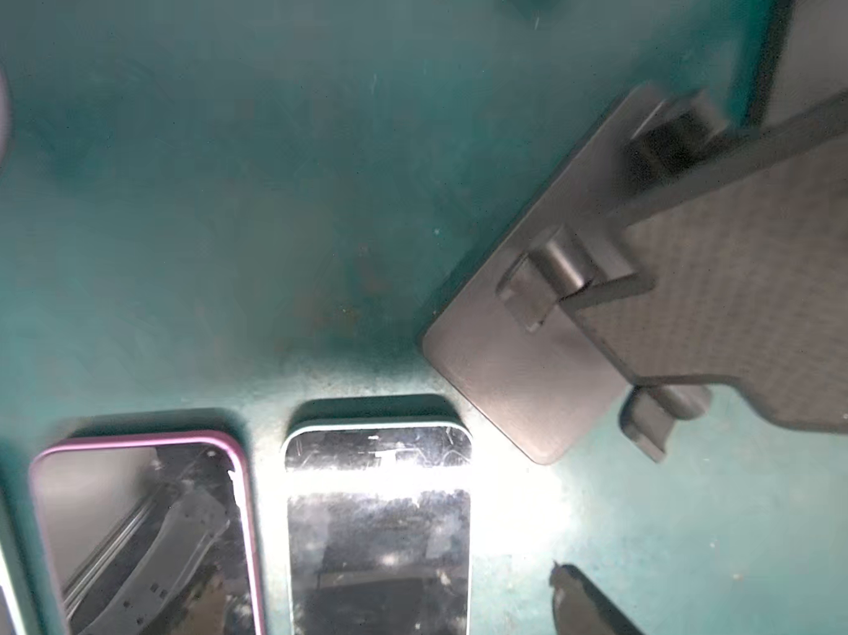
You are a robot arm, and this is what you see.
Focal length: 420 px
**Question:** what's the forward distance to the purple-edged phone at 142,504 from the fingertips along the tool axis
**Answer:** 2.1 inches

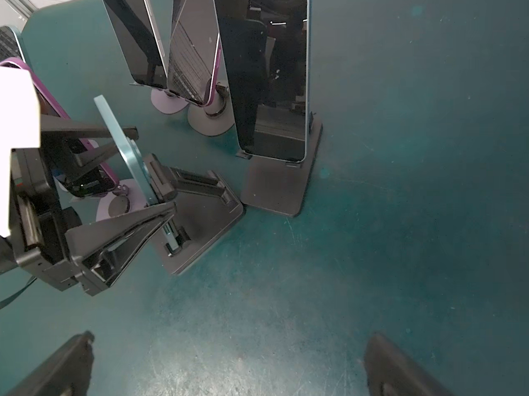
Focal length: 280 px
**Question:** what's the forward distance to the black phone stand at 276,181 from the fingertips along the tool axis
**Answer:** 8.8 inches

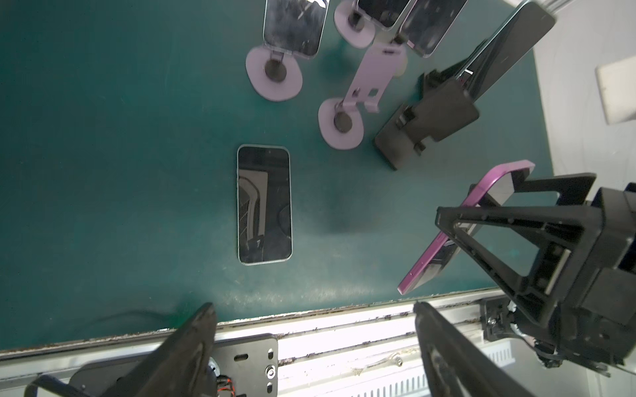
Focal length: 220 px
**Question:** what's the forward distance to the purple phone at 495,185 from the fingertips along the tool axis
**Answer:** 3.5 inches

